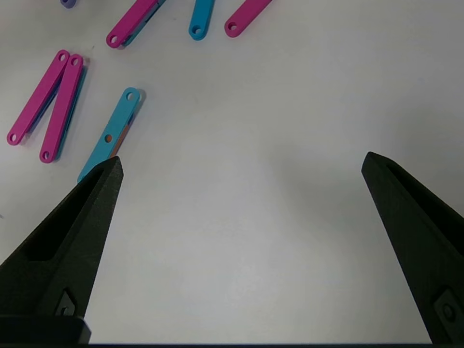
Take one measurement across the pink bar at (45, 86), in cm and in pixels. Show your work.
Real size ≈ 12.8 cm
Opposite edges: (10, 144), (67, 52)
Apparent size = √((67 - 10)² + (144 - 52)²) = 108 px
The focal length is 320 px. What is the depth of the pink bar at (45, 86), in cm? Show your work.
Distance = focal length · real size / apparent size = 320 · 12.8 / 108 = 37.9 cm
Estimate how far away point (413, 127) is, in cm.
26.0
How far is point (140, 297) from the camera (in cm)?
30.6
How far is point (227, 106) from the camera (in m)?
0.31
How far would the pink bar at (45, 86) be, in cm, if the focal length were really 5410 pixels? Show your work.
Distance = focal length · real size / apparent size = 5410 · 12.8 / 108 = 641.2 cm
